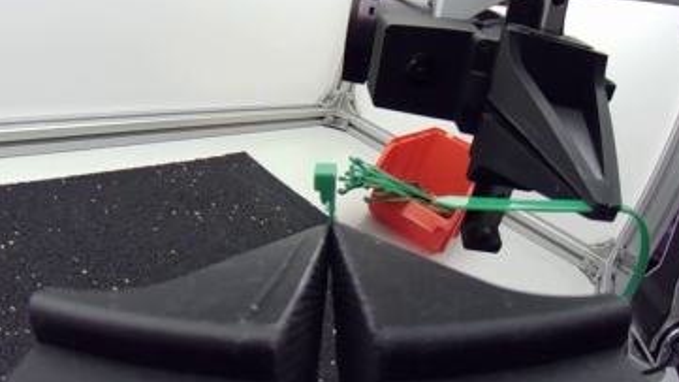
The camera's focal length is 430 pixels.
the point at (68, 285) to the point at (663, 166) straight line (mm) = 867
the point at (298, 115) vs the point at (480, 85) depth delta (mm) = 701
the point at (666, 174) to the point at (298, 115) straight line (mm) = 744
